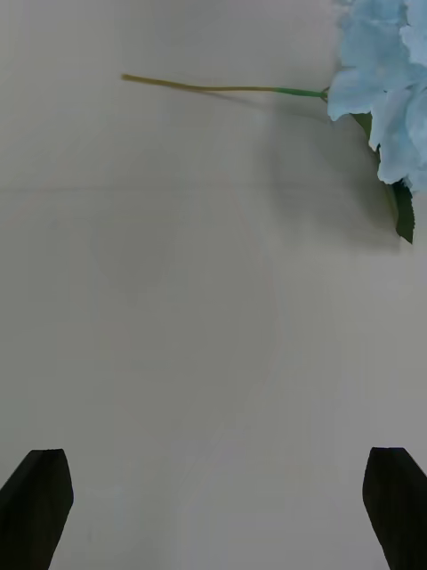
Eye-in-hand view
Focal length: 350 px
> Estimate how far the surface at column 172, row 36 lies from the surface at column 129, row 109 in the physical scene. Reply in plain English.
A straight line from the surface at column 129, row 109 to the surface at column 172, row 36 would be 8.3 centimetres long.
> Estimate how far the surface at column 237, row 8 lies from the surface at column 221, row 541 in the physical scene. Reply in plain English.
A straight line from the surface at column 221, row 541 to the surface at column 237, row 8 would be 45.3 centimetres long.
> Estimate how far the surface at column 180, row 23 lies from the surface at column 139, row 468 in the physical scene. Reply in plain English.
A straight line from the surface at column 139, row 468 to the surface at column 180, row 23 would be 38.6 centimetres long.
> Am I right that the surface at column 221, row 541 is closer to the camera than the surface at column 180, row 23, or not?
Yes
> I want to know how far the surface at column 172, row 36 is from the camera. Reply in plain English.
The surface at column 172, row 36 is at a depth of 32.0 centimetres.
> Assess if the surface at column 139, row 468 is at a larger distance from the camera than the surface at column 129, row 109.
No
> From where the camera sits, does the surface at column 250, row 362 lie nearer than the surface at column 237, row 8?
Yes
